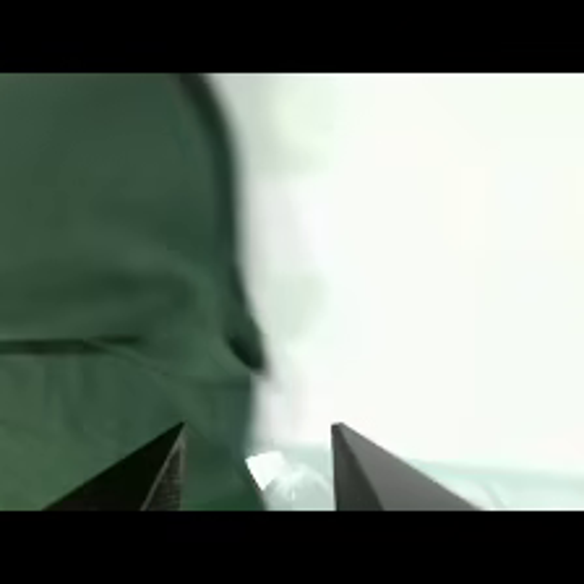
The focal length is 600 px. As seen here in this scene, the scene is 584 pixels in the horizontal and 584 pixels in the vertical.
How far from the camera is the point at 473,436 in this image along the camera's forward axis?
24.4 centimetres

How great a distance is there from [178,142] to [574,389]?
0.588ft

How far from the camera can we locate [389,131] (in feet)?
0.68

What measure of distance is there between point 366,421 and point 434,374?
4.1 cm

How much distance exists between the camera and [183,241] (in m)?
0.26

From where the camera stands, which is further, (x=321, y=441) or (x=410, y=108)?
(x=321, y=441)

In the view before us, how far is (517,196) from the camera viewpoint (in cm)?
19.7

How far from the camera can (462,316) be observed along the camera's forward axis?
0.737ft

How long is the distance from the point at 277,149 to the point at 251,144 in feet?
0.04

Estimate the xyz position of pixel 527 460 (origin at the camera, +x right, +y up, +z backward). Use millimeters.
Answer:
(108, -54, -237)

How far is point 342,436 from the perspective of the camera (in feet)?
0.59

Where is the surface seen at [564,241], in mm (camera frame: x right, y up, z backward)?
(102, 27, -197)

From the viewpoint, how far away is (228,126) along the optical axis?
23.5cm

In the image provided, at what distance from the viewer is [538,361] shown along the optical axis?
218 mm

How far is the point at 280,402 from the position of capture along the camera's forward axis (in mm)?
285

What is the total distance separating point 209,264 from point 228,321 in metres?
0.03

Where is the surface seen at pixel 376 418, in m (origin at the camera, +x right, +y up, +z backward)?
(0.054, -0.041, -0.263)

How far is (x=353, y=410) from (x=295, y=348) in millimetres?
38

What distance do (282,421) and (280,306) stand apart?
0.06 metres
